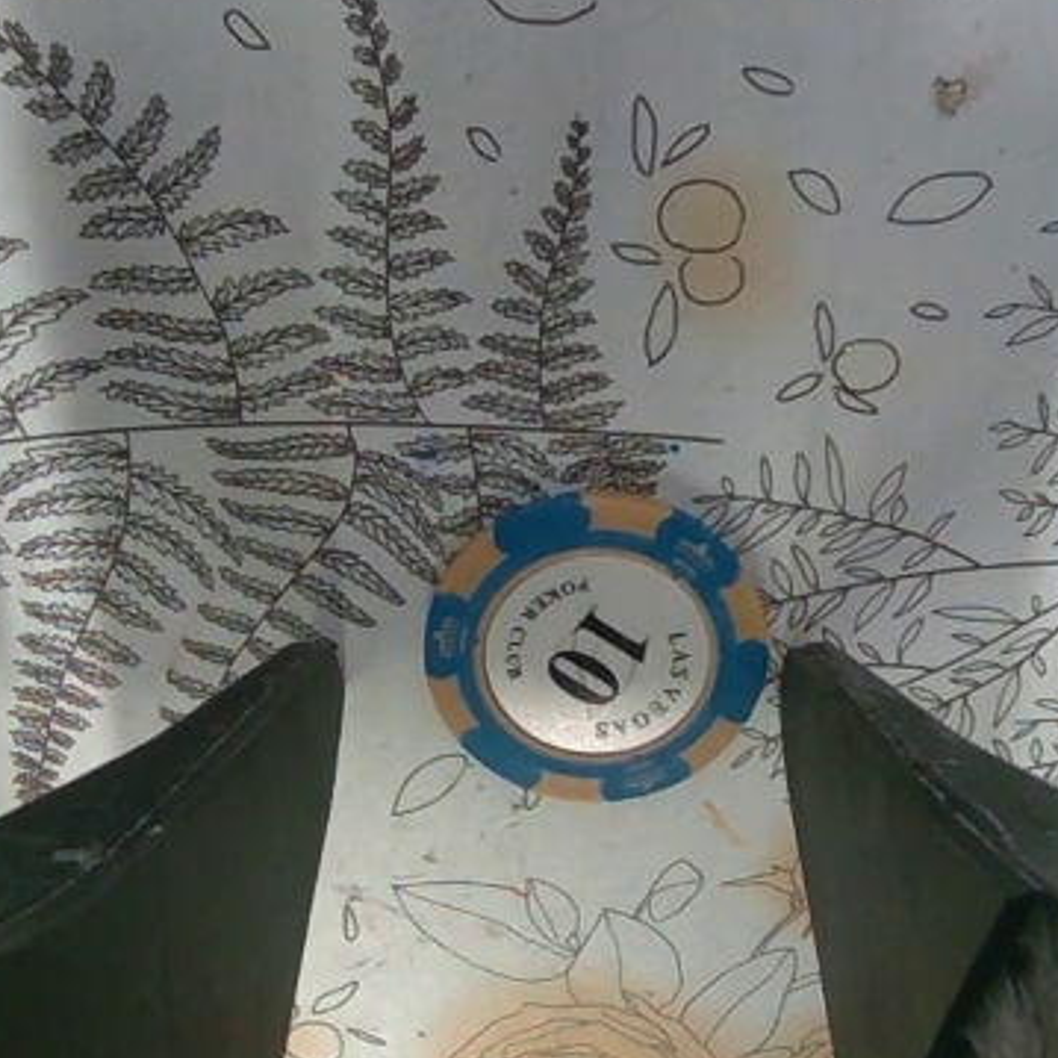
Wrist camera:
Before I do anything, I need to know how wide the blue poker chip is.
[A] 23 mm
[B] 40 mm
[B] 40 mm
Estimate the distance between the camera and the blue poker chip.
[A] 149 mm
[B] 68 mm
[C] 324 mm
[A] 149 mm
